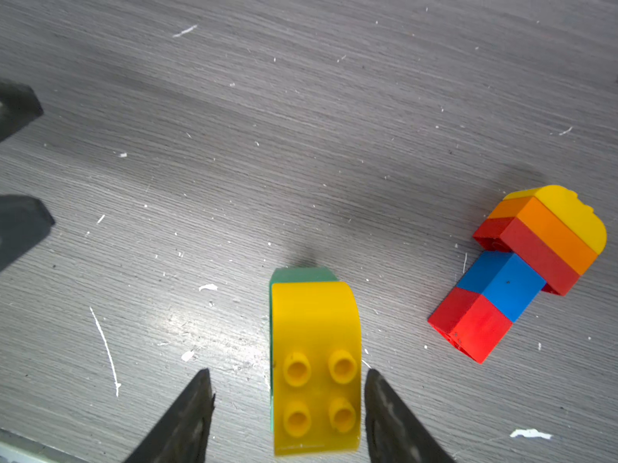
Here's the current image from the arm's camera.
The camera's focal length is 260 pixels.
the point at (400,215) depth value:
0.229 meters
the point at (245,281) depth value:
0.224 meters
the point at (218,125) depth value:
0.225 meters
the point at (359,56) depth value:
0.229 meters
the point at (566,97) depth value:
0.234 meters
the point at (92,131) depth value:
0.221 meters
